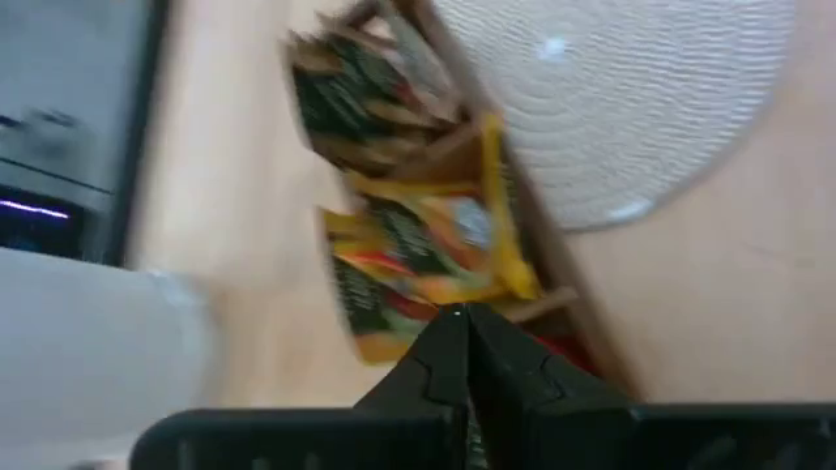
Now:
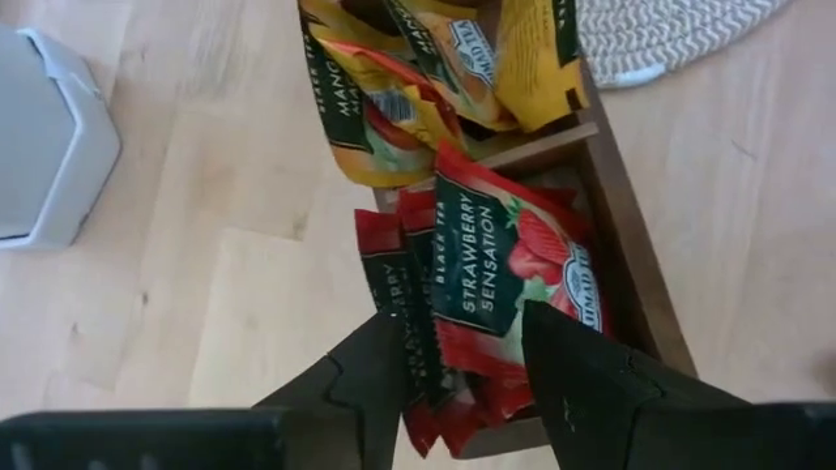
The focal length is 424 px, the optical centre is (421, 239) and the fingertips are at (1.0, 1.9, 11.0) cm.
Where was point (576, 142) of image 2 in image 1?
[560, 308]
